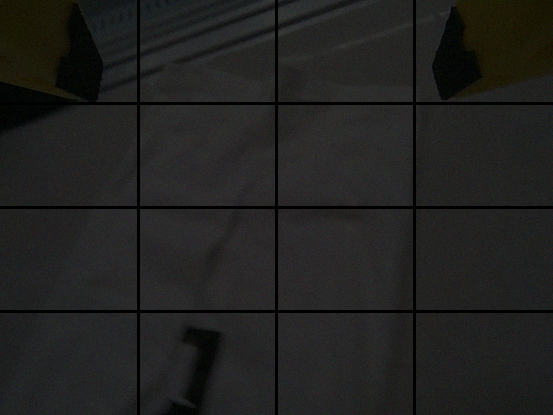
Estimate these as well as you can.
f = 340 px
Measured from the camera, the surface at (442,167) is 24 centimetres away.
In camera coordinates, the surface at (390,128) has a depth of 26 centimetres.
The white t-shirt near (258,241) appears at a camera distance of 24 centimetres.
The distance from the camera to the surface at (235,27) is 34 centimetres.
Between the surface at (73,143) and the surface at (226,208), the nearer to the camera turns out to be the surface at (226,208).
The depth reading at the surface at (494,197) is 22 centimetres.
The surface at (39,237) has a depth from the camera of 28 centimetres.
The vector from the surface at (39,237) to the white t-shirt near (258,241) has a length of 19 centimetres.
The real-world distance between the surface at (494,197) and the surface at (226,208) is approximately 19 centimetres.
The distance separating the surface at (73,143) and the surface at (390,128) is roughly 29 centimetres.
